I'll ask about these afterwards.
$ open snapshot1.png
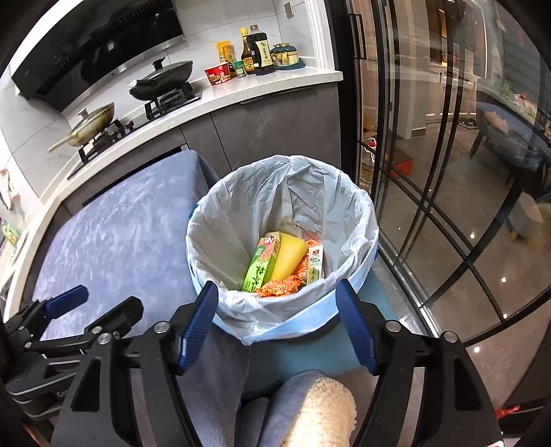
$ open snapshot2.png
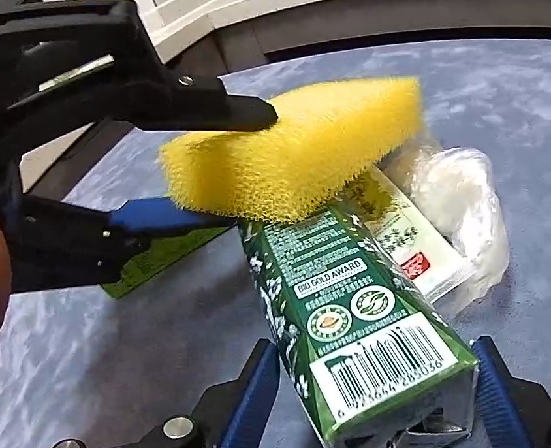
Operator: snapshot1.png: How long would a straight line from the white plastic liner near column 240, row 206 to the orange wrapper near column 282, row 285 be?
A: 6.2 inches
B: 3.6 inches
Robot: A
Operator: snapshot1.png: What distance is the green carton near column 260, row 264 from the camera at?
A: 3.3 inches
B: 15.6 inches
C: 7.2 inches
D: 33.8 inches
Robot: B
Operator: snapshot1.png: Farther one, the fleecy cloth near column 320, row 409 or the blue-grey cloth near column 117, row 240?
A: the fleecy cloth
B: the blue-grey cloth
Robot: B
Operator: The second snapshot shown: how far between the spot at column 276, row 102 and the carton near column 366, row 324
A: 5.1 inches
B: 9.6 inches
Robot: A
